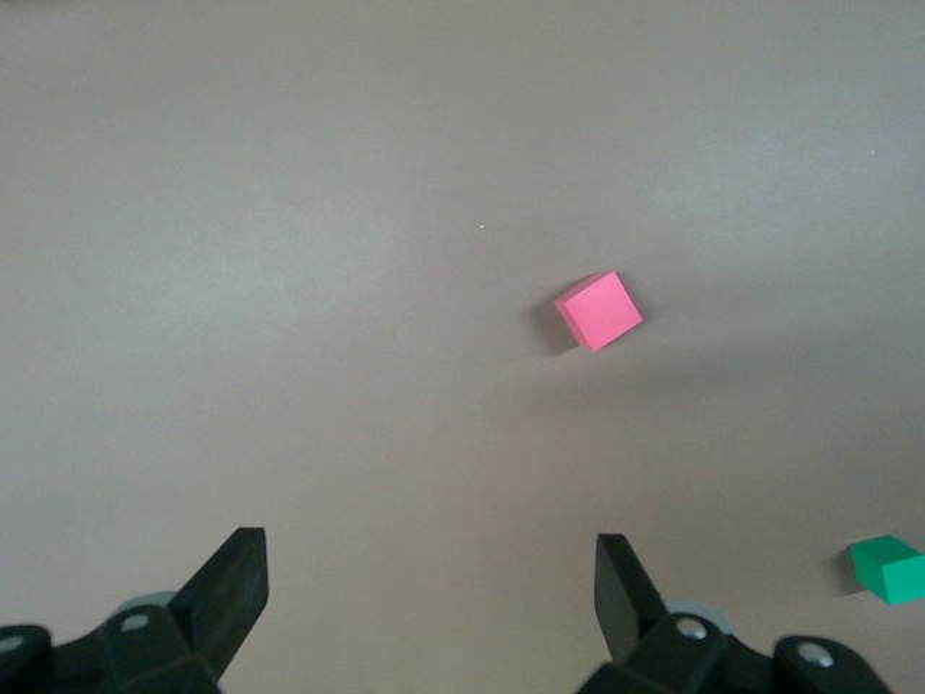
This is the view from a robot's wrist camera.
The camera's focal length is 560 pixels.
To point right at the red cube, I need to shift 14.3 centimetres right and 6.9 centimetres up.
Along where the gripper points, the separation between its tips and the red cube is 40.8 centimetres.
